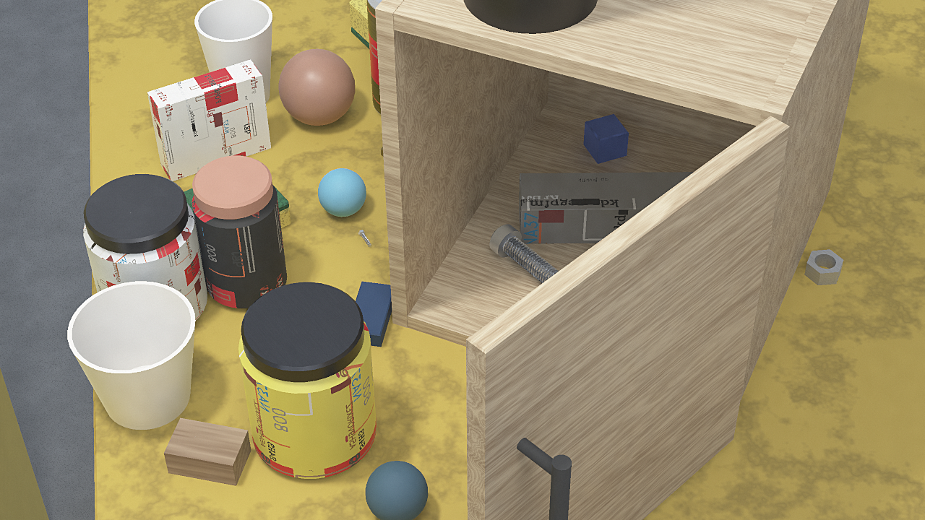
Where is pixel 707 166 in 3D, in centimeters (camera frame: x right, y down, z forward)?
(14.0, -5.3, 88.8)

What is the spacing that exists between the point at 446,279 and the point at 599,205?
0.437 feet

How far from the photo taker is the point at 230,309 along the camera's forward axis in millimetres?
1216

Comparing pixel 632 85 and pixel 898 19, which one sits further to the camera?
pixel 898 19

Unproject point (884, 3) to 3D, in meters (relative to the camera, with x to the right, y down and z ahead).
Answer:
(0.406, -0.247, 1.502)

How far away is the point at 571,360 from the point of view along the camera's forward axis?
33.92 inches

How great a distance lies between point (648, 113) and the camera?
1340mm

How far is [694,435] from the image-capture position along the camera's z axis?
1056 millimetres

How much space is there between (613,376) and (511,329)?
13.6 centimetres

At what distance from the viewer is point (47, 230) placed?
103.64 inches

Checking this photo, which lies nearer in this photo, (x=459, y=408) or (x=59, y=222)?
(x=459, y=408)

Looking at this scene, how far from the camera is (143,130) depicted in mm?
1374

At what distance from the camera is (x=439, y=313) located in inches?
47.02

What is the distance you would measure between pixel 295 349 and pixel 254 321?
0.038 m

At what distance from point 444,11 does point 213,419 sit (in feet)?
1.156

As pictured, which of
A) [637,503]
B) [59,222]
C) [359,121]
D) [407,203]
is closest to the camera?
[637,503]

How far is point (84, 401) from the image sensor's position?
236.1 cm

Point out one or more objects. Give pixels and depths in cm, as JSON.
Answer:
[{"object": "ball", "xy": [342, 192], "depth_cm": 126.3}, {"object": "cup", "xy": [136, 341], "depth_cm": 115.6}]
